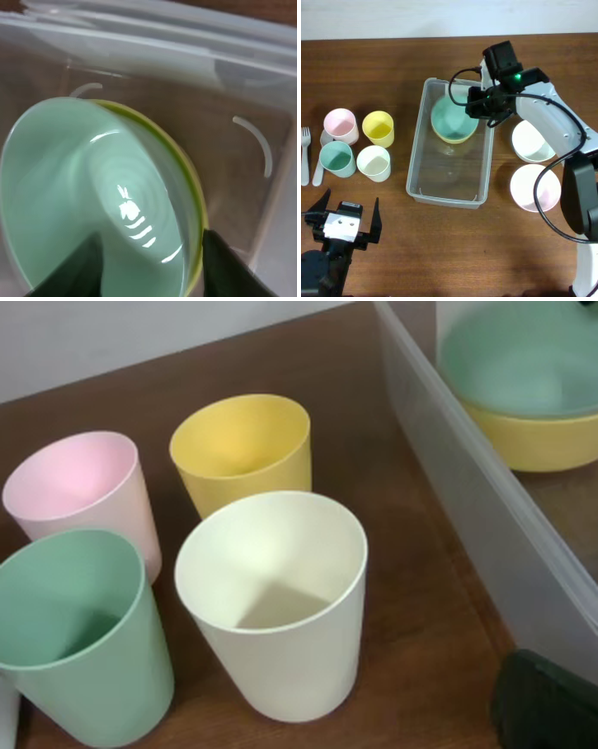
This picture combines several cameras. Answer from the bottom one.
Q: How far away along the pointing direction is the yellow bowl located at (550, 434) from the gripper fingertips in centimeters?
A: 23.2 cm
Q: You're trying to reach the yellow bowl located at (550, 434). Move left or right?
A: Right
